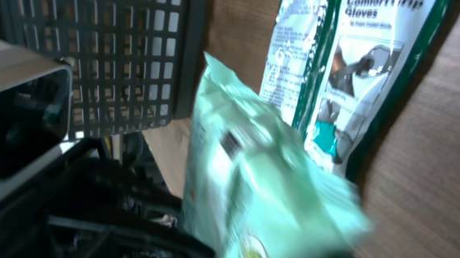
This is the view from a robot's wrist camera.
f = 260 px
pre-approach fingertip alignment for the packet seen at (307, 230): Right: 3 centimeters, then up: 2 centimeters
the packet seen at (307, 230) camera depth: 7 centimeters
